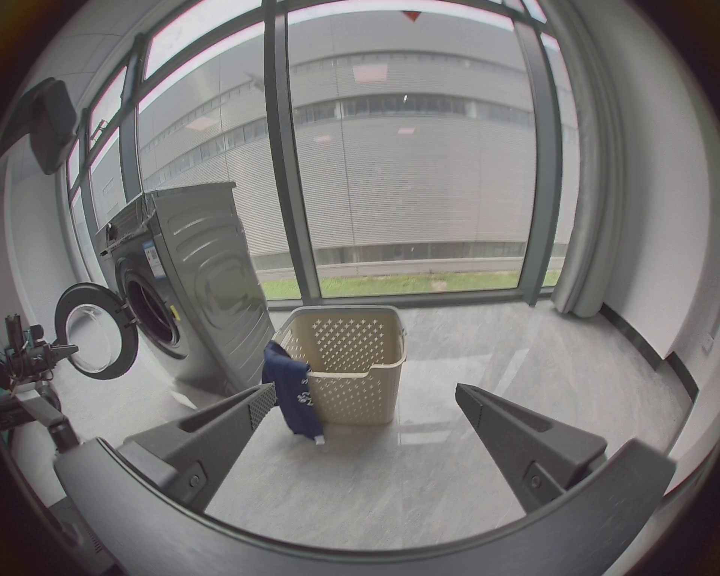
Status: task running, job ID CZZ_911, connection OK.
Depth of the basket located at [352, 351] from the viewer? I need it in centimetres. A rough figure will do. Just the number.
74
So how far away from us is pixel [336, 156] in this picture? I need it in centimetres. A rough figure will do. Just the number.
90
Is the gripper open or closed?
The gripper is open.
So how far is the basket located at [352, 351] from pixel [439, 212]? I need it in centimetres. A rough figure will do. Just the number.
87
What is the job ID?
CZZ_911
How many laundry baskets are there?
There is one laundry basket.
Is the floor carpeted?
No, it isn't.
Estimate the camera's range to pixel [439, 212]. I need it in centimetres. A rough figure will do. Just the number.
101
